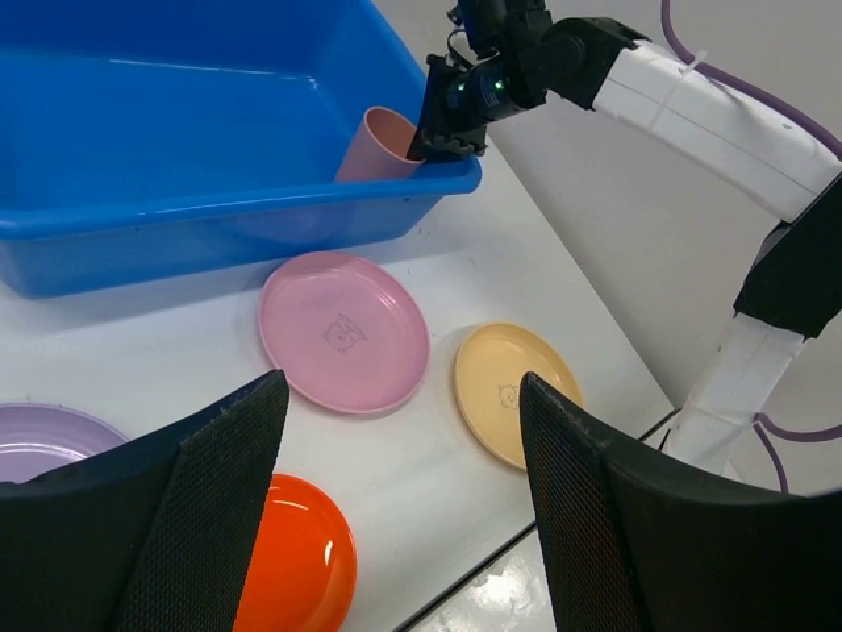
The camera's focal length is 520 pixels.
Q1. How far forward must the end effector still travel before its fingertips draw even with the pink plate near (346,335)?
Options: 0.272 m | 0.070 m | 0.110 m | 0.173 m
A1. 0.272 m

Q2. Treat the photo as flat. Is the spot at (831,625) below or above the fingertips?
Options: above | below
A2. below

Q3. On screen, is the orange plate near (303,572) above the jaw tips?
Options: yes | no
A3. no

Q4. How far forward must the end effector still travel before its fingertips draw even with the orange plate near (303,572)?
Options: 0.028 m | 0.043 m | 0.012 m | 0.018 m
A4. 0.028 m

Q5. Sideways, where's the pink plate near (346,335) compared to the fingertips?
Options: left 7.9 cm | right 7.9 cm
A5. left 7.9 cm

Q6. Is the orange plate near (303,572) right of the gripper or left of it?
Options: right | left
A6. left

